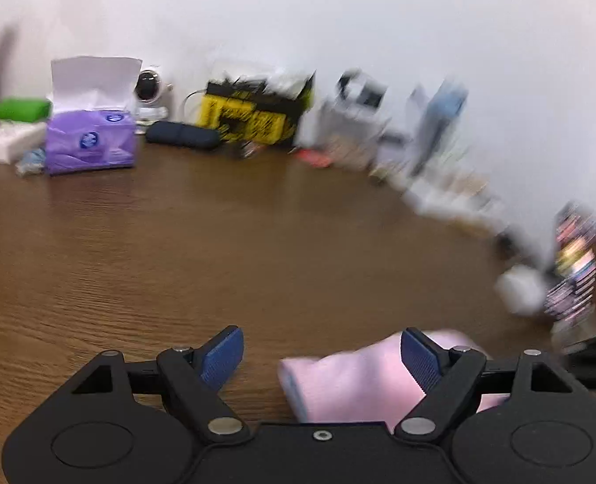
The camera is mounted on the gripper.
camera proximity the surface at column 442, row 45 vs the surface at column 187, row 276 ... the surface at column 187, row 276
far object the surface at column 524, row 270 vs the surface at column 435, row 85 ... the surface at column 435, row 85
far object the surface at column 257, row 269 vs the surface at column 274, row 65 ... the surface at column 274, row 65
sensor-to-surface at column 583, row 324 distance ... 34.8 cm
